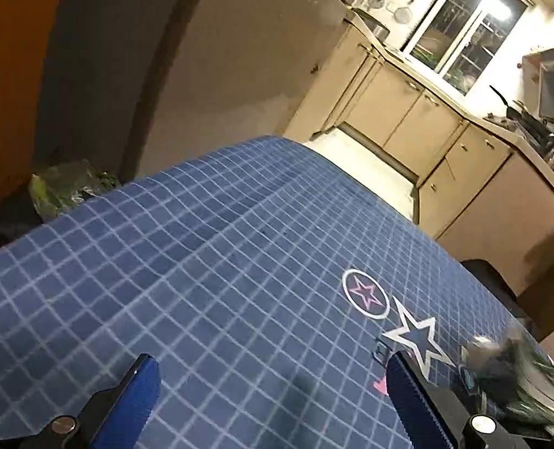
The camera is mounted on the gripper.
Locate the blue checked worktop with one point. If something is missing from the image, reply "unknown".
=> (x=164, y=274)
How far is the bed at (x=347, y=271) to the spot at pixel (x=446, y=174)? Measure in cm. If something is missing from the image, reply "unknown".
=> unknown
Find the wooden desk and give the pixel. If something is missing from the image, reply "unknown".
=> unknown
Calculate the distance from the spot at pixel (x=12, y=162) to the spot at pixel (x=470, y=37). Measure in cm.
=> 340.3cm
